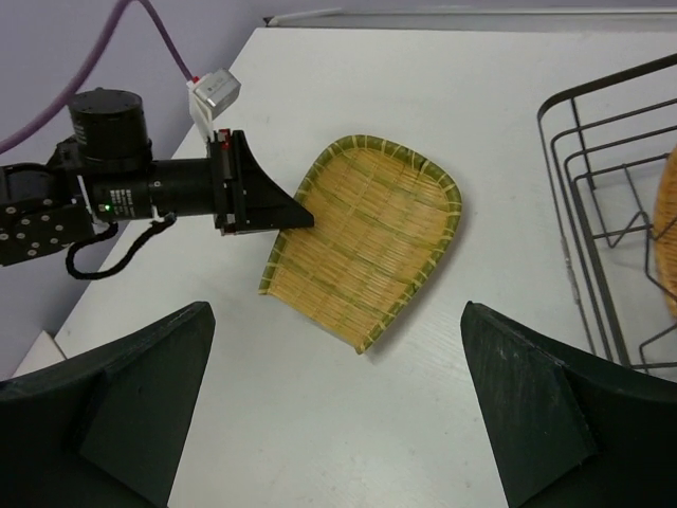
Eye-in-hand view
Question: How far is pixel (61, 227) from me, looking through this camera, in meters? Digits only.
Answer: 0.339

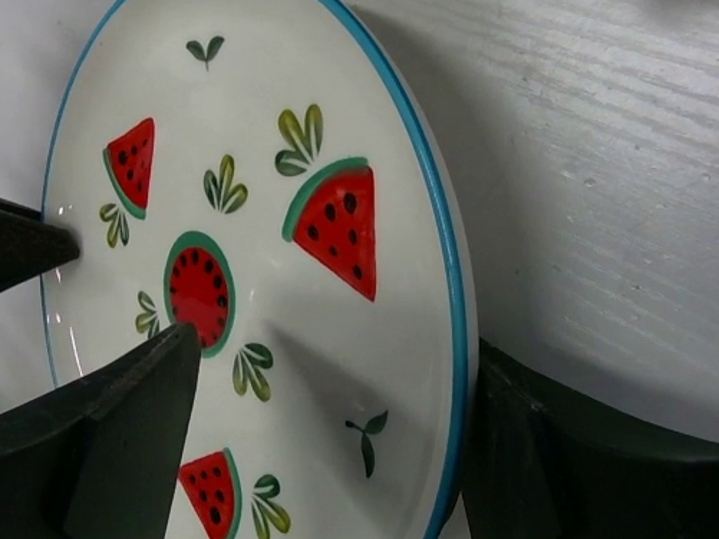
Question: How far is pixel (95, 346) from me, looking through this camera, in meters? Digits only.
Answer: 0.232

